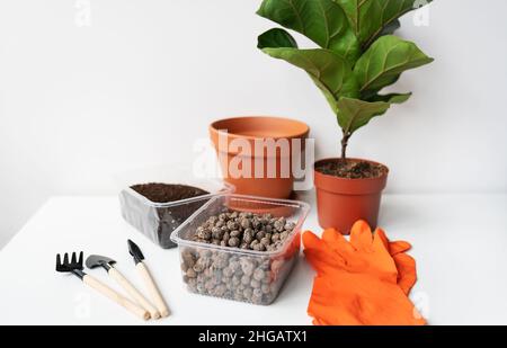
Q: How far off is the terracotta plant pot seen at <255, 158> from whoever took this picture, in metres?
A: 1.015 metres
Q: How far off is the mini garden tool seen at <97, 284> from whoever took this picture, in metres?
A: 0.818 metres
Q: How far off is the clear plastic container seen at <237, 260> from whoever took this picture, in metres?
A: 0.794 metres
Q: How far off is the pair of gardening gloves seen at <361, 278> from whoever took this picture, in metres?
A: 0.839 metres
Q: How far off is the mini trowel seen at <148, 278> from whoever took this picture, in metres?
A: 0.832 metres
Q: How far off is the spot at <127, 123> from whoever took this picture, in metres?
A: 1.146 metres
